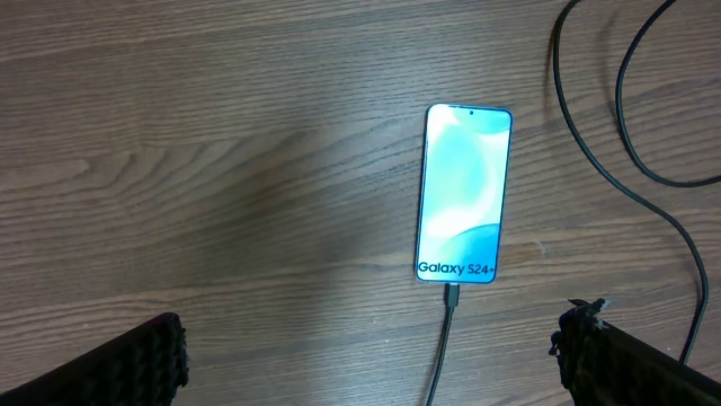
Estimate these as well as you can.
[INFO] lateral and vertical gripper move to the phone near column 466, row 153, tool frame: Right 93 mm, then down 30 mm.
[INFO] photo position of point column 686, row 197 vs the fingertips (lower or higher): Higher.
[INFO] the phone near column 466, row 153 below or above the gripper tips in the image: Above.
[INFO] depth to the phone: 321 mm.
